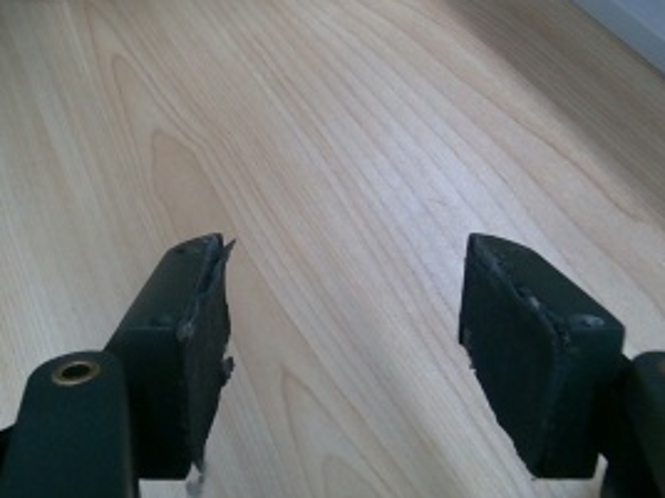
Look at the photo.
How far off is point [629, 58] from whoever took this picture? 21.0 cm
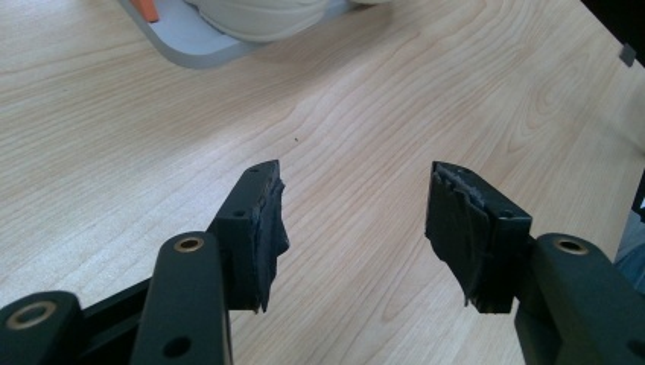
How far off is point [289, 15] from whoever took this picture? 18.6 cm
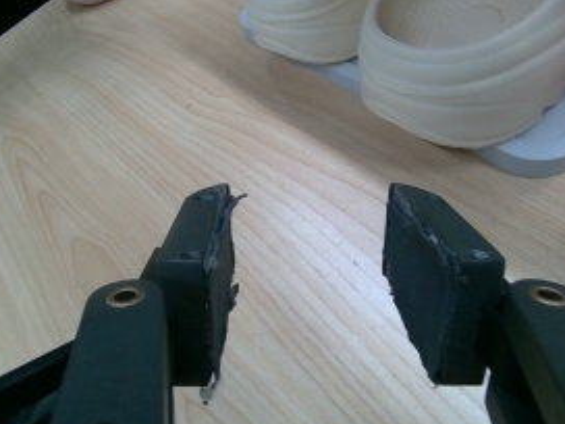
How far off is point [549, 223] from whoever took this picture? 19.1 cm
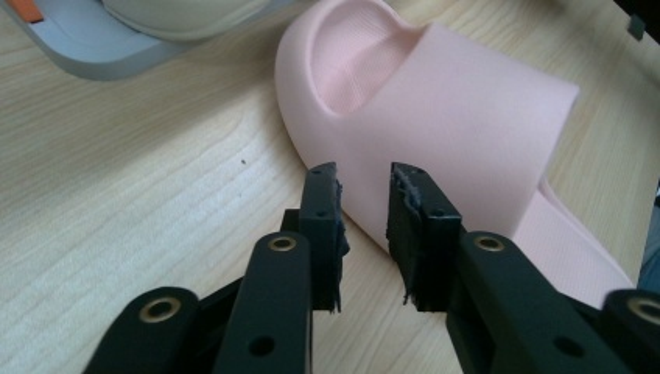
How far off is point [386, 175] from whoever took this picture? 14.7 cm
